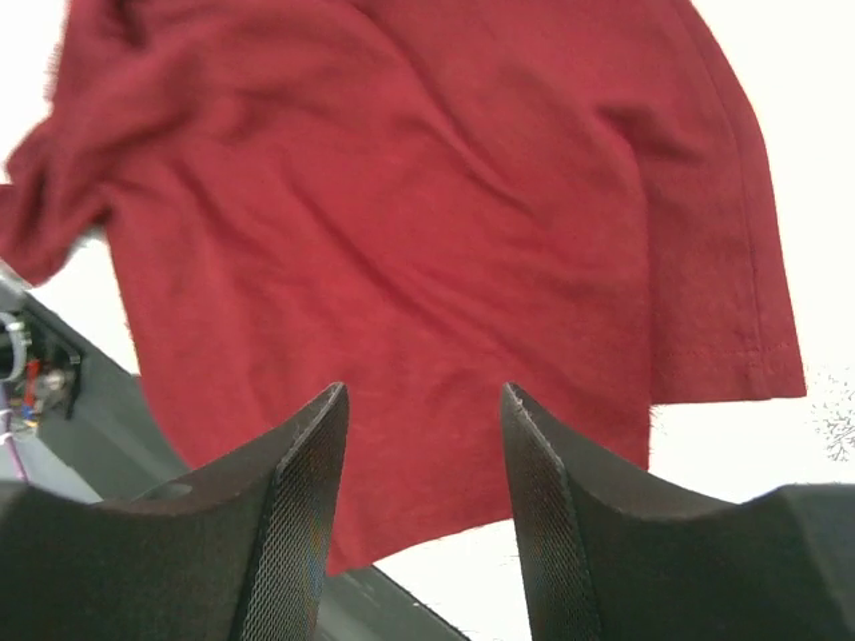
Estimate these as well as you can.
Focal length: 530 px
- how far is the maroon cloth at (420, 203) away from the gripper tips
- 153 millimeters
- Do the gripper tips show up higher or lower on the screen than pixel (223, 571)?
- higher
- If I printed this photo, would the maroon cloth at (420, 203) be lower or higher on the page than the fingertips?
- higher
